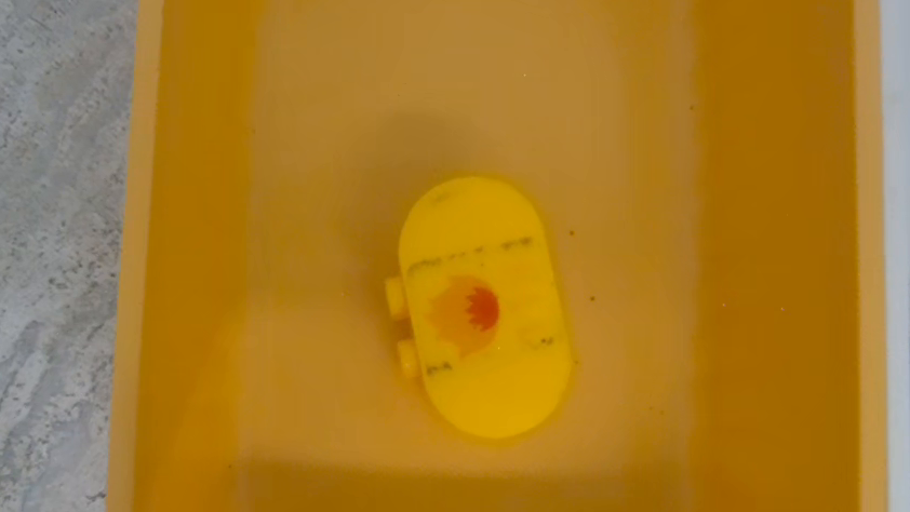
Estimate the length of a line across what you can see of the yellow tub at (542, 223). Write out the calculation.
Actual size ~ 16.3 cm
Opposite edges: (124, 223), (879, 223)
Size in pixels = 879 - 124 = 755 px
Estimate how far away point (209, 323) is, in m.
0.194
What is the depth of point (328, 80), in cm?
22.2
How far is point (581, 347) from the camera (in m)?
0.218
